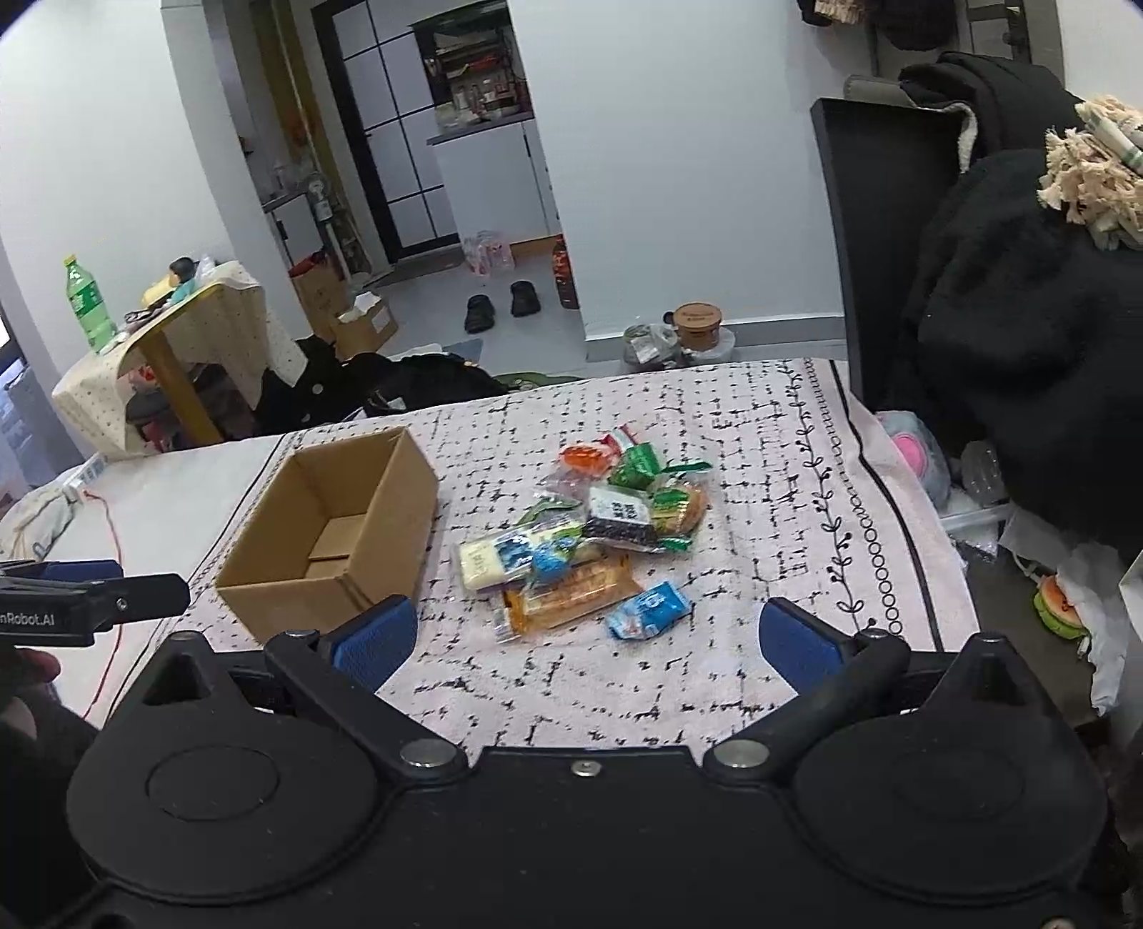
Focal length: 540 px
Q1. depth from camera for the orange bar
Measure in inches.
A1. 16.0 in

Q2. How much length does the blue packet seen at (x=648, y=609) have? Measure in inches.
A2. 2.5 in

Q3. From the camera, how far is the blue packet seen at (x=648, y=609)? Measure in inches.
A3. 15.0 in

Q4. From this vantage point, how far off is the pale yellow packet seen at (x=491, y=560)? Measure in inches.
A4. 16.9 in

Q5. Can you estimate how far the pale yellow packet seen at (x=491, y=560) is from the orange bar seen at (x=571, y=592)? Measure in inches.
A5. 2.9 in

